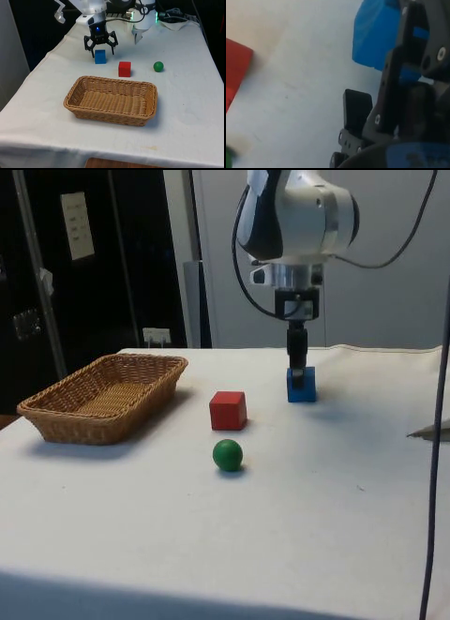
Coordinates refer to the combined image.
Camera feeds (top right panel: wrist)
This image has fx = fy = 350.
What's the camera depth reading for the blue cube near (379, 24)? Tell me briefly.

It's 21.5cm away.

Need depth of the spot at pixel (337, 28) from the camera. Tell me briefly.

About 28.1cm.

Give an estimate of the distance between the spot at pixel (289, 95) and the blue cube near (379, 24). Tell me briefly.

Close to 15.2cm.

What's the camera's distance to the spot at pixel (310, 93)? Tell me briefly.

Looks like 33.8cm.

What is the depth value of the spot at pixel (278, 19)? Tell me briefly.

Looks like 27.8cm.

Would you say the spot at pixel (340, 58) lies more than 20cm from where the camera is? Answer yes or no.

yes

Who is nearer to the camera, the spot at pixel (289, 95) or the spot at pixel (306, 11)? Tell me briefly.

The spot at pixel (306, 11) is closest.

